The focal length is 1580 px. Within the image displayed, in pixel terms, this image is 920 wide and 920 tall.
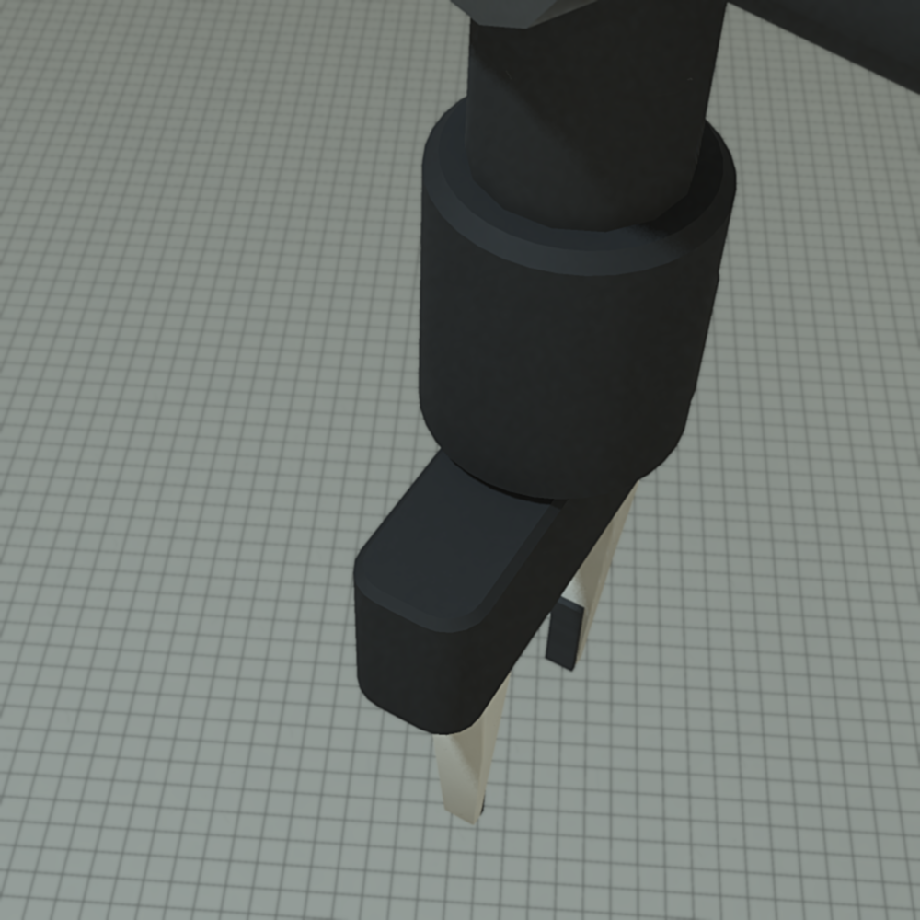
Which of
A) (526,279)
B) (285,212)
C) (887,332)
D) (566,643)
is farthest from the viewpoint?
(285,212)

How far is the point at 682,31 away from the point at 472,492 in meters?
0.112

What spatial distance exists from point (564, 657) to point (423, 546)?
0.154 meters

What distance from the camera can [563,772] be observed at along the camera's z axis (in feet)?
5.007

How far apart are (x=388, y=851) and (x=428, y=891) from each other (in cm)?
5.4

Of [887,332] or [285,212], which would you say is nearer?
[887,332]

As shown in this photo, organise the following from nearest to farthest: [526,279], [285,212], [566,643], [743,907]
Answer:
[526,279] → [566,643] → [743,907] → [285,212]

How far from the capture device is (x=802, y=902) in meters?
1.439

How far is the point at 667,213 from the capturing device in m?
0.280

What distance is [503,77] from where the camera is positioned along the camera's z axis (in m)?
0.260

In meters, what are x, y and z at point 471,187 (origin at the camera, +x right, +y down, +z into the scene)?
(0.002, -0.049, 0.283)

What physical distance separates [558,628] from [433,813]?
108.2 centimetres

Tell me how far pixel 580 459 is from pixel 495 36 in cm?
9.0

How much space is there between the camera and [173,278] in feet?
6.542

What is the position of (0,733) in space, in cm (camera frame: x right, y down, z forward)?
(-44.8, 26.7, 154.3)

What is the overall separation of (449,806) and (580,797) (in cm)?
110.9

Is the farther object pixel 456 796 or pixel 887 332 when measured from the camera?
pixel 887 332

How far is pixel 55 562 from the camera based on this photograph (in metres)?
1.686

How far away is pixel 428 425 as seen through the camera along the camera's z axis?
0.331 metres

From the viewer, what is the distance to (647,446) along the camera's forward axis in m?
0.318

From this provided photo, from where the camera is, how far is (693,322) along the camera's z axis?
29.8 centimetres

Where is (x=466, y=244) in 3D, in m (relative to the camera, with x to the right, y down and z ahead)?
(0.001, -0.038, 0.280)
